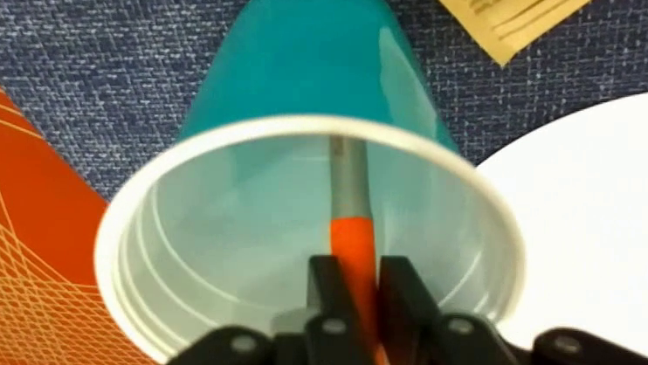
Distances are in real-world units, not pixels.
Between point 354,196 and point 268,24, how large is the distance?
5.3 cm

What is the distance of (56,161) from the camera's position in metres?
0.586

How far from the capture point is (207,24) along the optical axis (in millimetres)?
234

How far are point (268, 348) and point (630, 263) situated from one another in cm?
24.8

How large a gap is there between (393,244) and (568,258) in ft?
0.499

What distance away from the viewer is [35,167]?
1.934ft

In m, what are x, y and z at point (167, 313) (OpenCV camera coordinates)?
(-0.041, 0.034, 0.161)

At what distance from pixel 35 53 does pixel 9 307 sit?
0.582 m

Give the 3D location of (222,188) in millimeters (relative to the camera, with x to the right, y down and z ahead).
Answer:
(-31, 2, 192)

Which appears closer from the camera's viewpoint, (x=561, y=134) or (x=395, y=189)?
(x=395, y=189)

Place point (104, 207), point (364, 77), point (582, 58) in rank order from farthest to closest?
point (104, 207) > point (582, 58) > point (364, 77)

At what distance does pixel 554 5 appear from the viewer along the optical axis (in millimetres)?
234

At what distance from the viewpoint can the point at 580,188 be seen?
0.287m

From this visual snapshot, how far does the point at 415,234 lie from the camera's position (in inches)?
7.35

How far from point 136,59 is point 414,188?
0.119 meters

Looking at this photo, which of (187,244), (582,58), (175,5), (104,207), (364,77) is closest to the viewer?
(364,77)

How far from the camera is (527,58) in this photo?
249 millimetres

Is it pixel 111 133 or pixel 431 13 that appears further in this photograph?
pixel 111 133

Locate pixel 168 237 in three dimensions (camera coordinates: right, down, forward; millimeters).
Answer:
(-41, 14, 165)

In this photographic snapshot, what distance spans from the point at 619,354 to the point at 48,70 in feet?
0.699

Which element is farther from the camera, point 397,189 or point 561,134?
point 561,134

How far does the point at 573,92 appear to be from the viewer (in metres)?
0.259

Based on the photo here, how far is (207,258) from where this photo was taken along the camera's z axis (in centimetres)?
17.9
